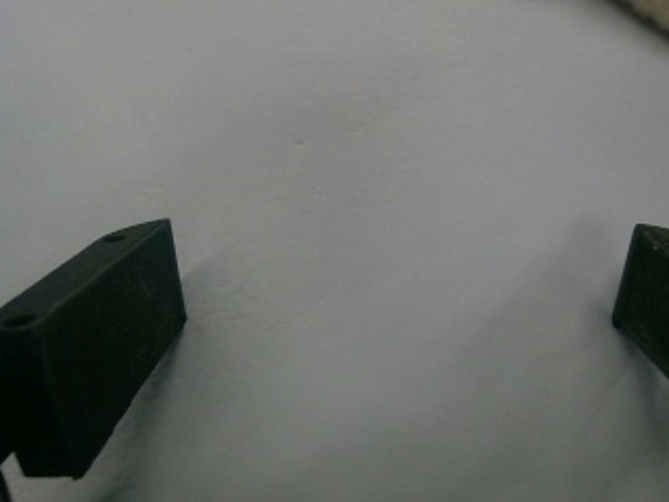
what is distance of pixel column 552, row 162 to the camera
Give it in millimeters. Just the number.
113
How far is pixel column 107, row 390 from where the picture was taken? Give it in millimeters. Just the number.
69
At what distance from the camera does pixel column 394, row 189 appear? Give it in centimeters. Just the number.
11.1
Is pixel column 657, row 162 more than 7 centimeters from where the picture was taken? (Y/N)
Y
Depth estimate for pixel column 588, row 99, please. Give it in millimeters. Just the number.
120
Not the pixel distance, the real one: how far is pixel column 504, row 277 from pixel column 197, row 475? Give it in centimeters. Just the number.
7.6
